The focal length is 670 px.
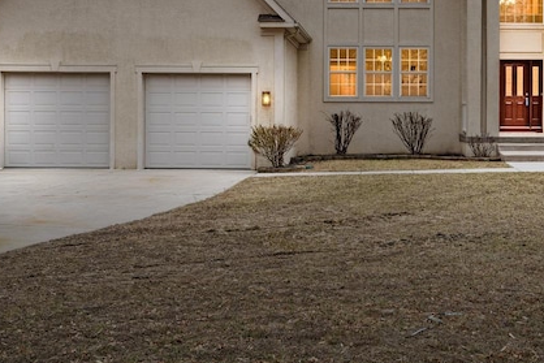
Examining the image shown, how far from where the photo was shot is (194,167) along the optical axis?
17186 mm

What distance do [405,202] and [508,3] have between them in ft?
39.6

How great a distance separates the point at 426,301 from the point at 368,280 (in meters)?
0.83

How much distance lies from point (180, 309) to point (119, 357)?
107cm

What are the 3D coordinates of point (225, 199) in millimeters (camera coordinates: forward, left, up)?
(11983, 741, -287)

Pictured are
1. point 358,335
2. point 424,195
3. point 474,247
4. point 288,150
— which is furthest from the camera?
point 288,150

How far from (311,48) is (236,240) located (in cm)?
1262

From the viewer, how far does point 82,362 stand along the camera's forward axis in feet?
15.2

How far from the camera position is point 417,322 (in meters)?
5.18

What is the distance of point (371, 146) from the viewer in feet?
65.7

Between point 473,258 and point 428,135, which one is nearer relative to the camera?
point 473,258

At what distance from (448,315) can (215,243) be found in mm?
3654

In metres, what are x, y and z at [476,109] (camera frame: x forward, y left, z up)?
(18.41, -5.90, 2.05)

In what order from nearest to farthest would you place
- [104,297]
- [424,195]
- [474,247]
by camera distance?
[104,297]
[474,247]
[424,195]

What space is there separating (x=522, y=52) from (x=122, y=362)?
18.3 metres

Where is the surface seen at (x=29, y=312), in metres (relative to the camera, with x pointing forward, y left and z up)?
(5.71, 1.84, -1.00)

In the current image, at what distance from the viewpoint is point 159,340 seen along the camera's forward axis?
500 cm

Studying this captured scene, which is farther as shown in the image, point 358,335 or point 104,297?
point 104,297

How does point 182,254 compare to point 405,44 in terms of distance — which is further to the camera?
point 405,44

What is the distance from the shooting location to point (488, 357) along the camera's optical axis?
444 centimetres

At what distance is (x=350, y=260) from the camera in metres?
7.23

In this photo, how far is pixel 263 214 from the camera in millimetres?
10389

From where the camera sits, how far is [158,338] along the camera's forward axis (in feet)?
16.5
